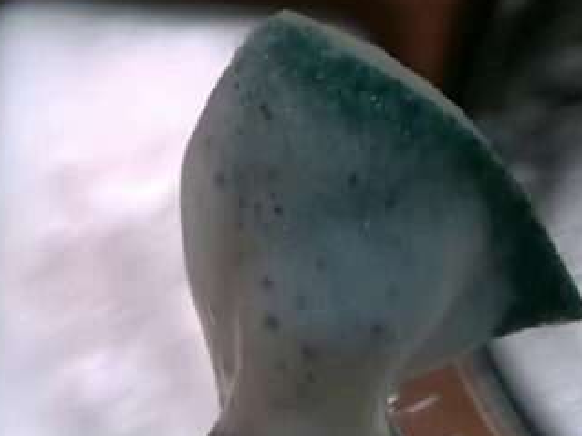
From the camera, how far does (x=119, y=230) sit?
0.258 meters

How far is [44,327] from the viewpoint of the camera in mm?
269

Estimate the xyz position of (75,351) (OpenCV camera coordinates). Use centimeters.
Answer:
(-9.6, 5.9, 26.6)

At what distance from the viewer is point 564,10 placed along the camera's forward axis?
0.751 feet

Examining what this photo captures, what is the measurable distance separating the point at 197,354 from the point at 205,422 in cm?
2.9

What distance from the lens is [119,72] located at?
252 millimetres

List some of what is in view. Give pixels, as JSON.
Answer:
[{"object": "foamy green sponge", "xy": [351, 274]}]

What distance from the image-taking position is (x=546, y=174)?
23.8cm

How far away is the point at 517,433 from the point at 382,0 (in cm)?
19.4

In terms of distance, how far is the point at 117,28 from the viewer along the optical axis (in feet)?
0.829

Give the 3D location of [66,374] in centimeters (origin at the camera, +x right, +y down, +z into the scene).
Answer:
(-10.0, 7.0, 26.8)

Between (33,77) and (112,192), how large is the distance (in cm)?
6.3

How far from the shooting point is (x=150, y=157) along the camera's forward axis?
0.252 metres

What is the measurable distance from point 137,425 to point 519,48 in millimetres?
226

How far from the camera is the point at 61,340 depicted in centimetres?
26.8
